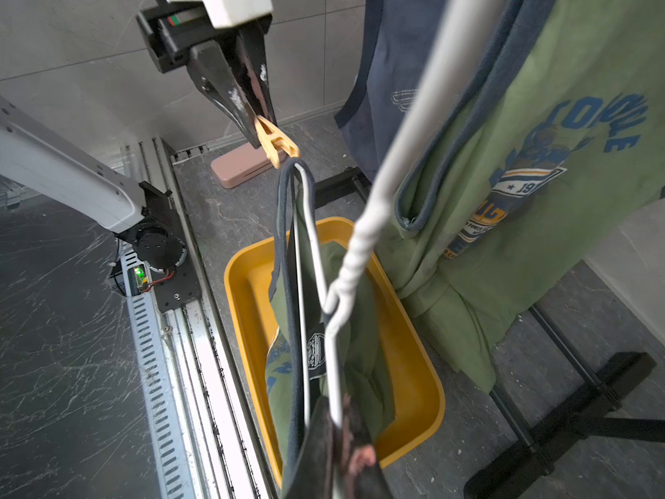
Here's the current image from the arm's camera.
Does point <236, 191> or point <182, 295> sit farther from the camera?
Answer:
point <236, 191>
So how far away from us is point <588, 457> in this picture? Measure in inches. A rough figure will do.
Answer:
17
How far would I have to move to get from point <267, 97> to point <42, 388> in a straight line? Measure in inches. A rough figure will do.
Answer:
21
From the camera's point of view, is point <637, 406> or point <325, 470> farther away?
Answer:
point <637, 406>
Nearer to camera: point <42, 388>, or point <267, 97>?
Answer:
point <267, 97>
